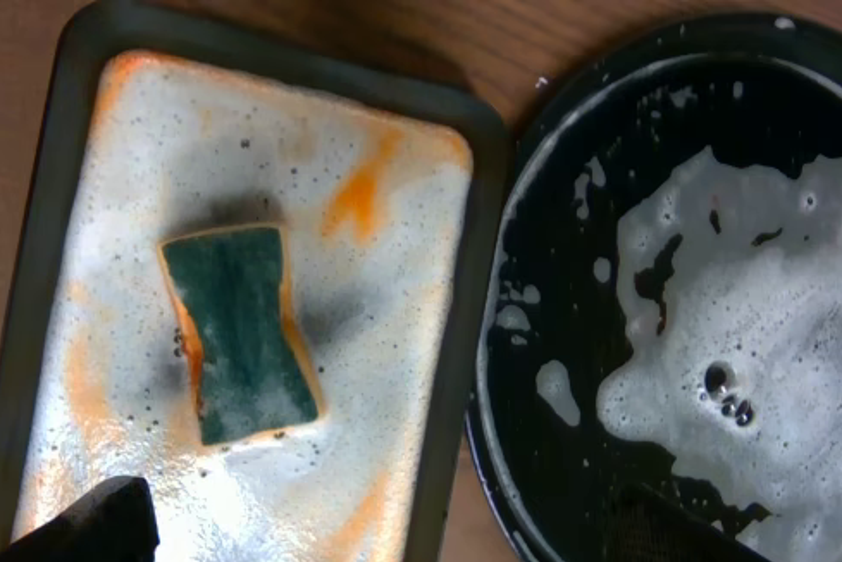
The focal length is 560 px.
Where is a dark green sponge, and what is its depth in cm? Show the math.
Position in the image: (240, 337)
Edges: (219, 228), (263, 431)
Apparent size = √((263 - 219)² + (431 - 228)²) = 208 px
Real size ≈ 8.7 cm
Distance = focal length × real size / apparent size = 560 × 8.7 / 208 = 23.4 cm
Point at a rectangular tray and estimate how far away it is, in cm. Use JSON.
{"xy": [18, 328], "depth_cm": 23.7}
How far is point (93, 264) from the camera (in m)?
0.245
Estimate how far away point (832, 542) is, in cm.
33.6
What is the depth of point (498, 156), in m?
0.282
